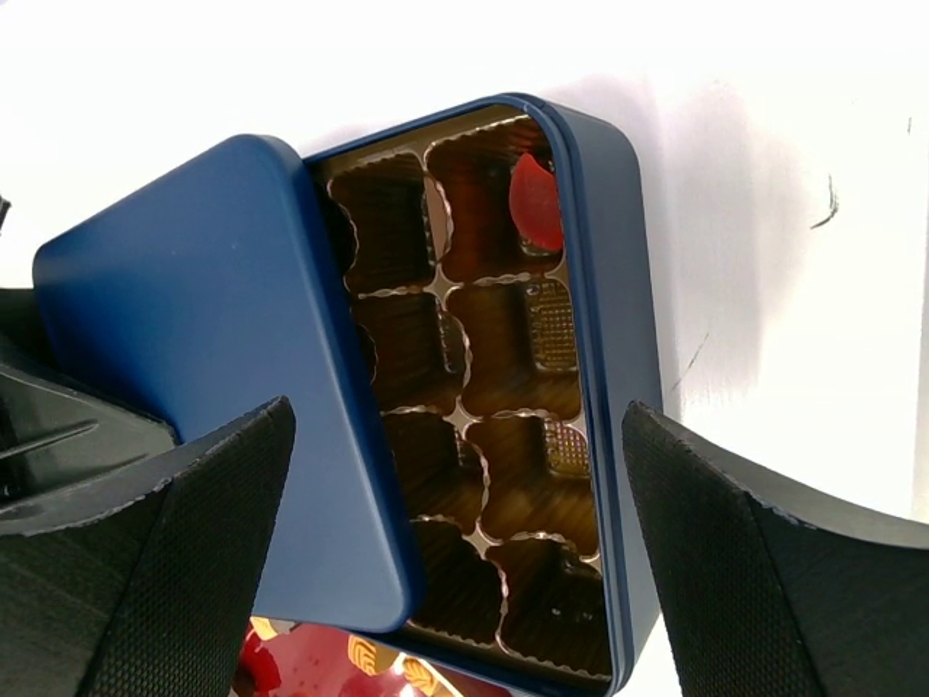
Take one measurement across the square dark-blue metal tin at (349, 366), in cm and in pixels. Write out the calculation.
Physical size ≈ 17.0 cm
Edge pixels: (329, 149), (376, 638)
Size in the image = √((376 − 329)² + (638 − 149)²) = 491 px
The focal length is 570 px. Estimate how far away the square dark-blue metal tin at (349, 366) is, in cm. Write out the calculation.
Depth = focal length × physical size / size in the image = 570 × 17.0 / 491 = 19.7 cm
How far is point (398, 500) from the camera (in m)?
0.19
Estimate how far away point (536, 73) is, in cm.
19.9
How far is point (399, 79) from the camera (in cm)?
23.0
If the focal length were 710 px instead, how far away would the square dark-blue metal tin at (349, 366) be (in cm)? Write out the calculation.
Depth = focal length × physical size / size in the image = 710 × 17.0 / 491 = 24.6 cm
